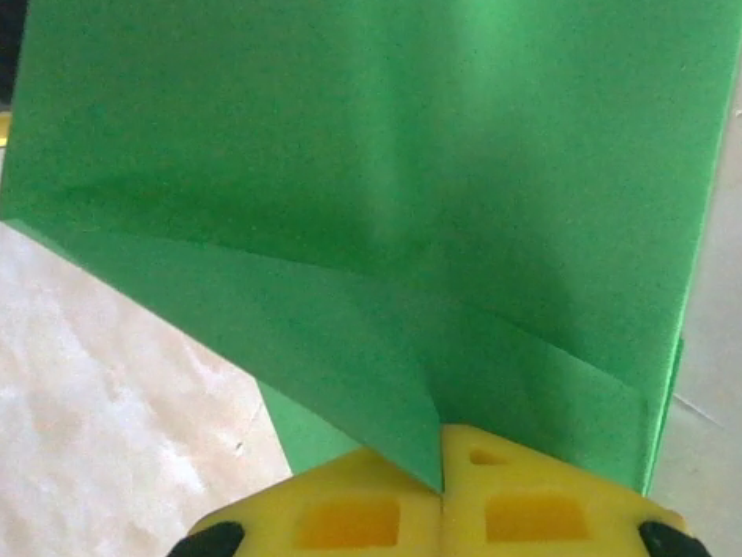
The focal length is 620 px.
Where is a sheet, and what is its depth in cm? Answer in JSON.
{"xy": [387, 76], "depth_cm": 9.0}
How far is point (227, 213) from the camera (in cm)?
7.6
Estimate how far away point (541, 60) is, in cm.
8.6
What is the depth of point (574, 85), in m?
0.085
